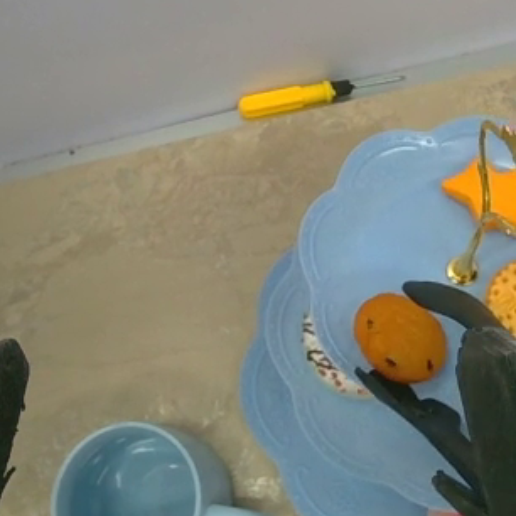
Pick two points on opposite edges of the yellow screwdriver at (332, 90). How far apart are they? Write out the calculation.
Real span ≈ 14.8 cm
Opposite edges: (238, 109), (403, 76)
Apparent span = √((403 − 238)² + (109 − 76)²) = 168 px
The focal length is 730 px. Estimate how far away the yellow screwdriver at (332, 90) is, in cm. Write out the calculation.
Depth = focal length × real span ÷ apparent span = 730 × 14.8 ÷ 168 = 64.3 cm
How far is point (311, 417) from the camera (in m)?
0.41
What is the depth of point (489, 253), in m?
0.34
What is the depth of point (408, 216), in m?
0.35
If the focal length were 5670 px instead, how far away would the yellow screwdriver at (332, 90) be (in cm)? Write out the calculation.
Depth = focal length × real span ÷ apparent span = 5670 × 14.8 ÷ 168 = 499.5 cm
